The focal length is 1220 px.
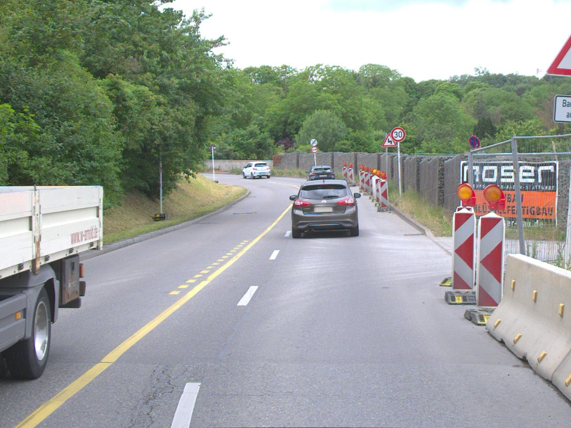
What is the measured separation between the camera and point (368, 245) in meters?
28.6

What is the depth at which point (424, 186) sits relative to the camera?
51.0 metres

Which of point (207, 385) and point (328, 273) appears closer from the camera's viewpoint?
point (207, 385)

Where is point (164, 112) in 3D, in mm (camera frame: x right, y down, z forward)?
(-3812, -3181, 38461)

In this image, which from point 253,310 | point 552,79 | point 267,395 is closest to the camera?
point 267,395

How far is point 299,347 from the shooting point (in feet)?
38.2

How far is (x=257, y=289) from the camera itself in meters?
18.2

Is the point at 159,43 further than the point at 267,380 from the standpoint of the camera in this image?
Yes

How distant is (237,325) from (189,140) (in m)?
31.1

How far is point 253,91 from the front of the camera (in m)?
50.4

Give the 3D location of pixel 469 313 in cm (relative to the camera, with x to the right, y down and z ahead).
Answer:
(223, 120, 1482)

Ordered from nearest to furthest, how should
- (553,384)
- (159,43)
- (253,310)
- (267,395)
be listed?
(267,395), (553,384), (253,310), (159,43)

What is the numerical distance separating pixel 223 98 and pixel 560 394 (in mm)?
38847

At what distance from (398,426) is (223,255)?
18.1 meters

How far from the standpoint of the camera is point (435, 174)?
45.3 m

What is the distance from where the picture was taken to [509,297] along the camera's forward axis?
45.2 feet

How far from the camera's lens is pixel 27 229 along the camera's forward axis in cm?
859

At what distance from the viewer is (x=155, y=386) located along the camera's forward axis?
9.56m

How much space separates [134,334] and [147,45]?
112 feet

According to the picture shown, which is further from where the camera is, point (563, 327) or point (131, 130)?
point (131, 130)

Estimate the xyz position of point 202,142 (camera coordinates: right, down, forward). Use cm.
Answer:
(-303, -256, 4435)

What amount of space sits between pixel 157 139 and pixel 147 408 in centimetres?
3381

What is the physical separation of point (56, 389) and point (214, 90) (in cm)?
3870
